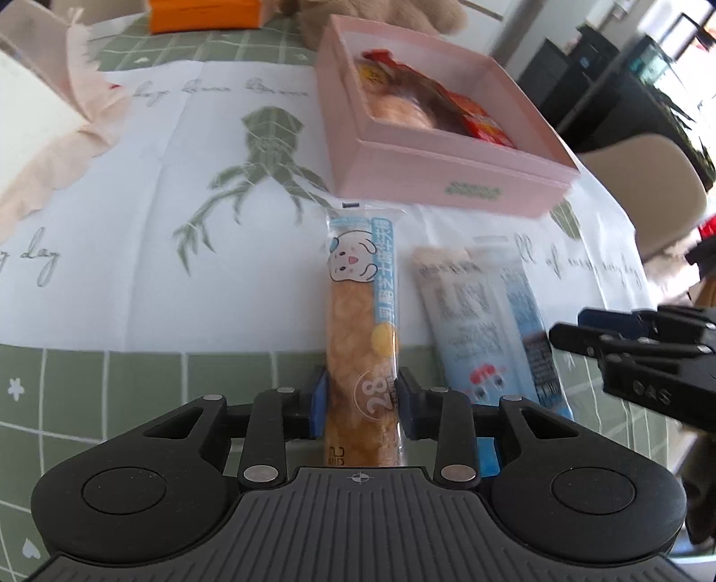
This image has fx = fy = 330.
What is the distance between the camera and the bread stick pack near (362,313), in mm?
about 144 millimeters
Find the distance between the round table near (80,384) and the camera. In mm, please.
about 126 millimeters
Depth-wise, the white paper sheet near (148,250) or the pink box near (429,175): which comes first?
the white paper sheet
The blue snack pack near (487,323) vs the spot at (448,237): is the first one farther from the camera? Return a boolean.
false
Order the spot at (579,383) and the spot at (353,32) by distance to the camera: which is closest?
the spot at (579,383)
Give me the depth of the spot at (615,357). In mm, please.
about 114 millimeters
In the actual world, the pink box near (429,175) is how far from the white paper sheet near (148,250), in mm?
about 182 millimeters
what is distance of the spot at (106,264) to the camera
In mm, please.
about 156 millimeters
